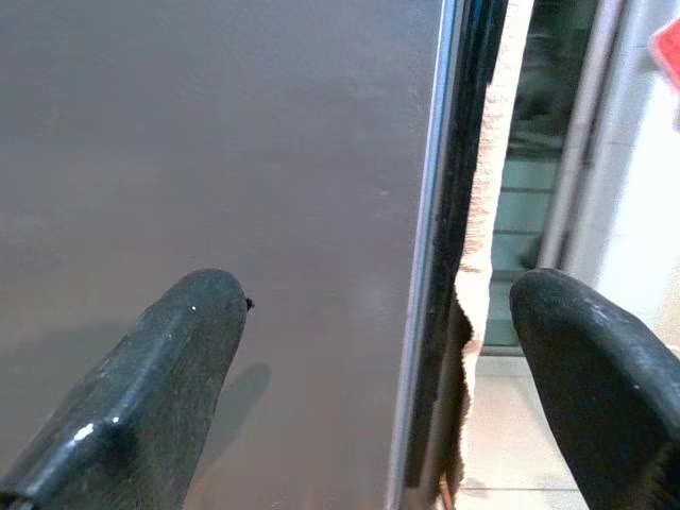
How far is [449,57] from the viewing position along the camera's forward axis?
16.1cm

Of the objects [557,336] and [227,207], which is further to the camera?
[227,207]

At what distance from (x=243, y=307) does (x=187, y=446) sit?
3.5 cm

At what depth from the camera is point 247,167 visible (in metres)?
0.17

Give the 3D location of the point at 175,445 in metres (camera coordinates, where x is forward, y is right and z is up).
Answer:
(0.067, -0.025, -0.030)

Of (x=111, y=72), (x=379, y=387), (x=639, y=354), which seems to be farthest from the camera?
(x=379, y=387)

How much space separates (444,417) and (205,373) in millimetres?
190

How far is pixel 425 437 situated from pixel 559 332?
182mm

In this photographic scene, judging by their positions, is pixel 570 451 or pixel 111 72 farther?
pixel 111 72

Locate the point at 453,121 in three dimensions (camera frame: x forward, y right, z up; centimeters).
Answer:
(17.3, 4.5, 5.3)

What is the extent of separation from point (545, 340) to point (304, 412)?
0.17m

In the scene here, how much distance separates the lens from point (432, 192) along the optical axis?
0.605 ft

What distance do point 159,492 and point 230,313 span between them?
35 mm

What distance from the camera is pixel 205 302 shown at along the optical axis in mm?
81

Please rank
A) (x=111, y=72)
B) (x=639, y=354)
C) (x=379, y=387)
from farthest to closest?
1. (x=379, y=387)
2. (x=111, y=72)
3. (x=639, y=354)

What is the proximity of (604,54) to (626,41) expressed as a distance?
0.05 m

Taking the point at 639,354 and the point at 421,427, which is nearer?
the point at 639,354

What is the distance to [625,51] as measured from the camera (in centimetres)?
112.8

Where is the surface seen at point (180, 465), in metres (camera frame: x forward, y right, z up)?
(0.069, -0.026, -0.034)

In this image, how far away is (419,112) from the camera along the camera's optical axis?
6.51 inches

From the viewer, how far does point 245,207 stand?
0.577 ft

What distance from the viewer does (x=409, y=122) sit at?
0.17 metres

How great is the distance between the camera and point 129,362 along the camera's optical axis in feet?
0.20
